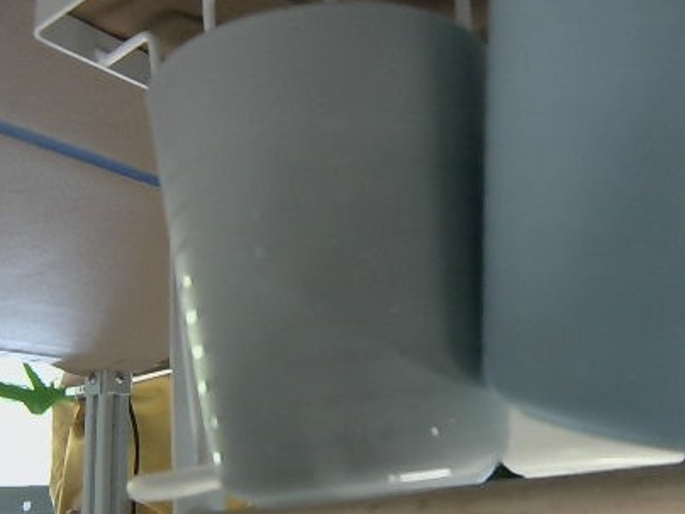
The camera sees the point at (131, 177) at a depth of 15.5 inches.
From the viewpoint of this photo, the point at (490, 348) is 4.8 inches away.
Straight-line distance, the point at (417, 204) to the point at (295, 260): 0.9 inches.
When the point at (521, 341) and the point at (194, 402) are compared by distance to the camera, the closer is the point at (521, 341).
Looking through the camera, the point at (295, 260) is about 5.3 inches away.
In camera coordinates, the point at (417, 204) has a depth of 5.3 inches.
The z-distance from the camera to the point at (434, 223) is 5.3 inches.
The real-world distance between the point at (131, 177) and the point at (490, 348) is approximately 12.0 inches.
